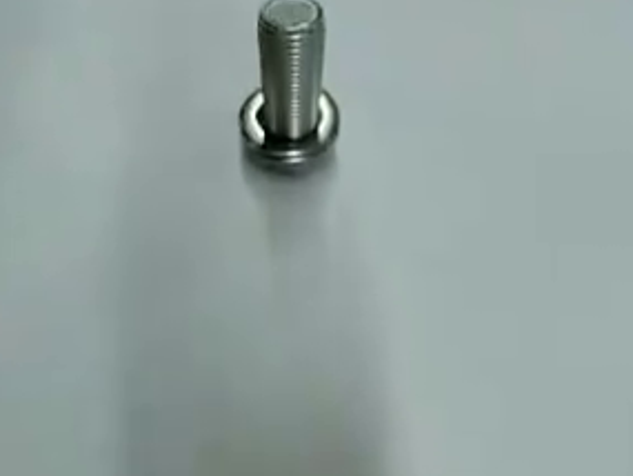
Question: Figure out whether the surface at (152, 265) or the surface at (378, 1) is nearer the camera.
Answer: The surface at (152, 265)

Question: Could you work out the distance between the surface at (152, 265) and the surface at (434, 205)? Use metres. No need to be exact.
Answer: About 0.11 metres

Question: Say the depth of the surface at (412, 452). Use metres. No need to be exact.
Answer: About 0.14 metres

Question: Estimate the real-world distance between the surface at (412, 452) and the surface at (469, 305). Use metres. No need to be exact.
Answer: About 0.05 metres

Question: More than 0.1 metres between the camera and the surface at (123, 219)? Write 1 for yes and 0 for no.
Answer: 1

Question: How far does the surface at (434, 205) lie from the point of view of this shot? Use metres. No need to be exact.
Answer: About 0.17 metres

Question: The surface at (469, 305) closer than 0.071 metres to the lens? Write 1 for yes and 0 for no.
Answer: 0

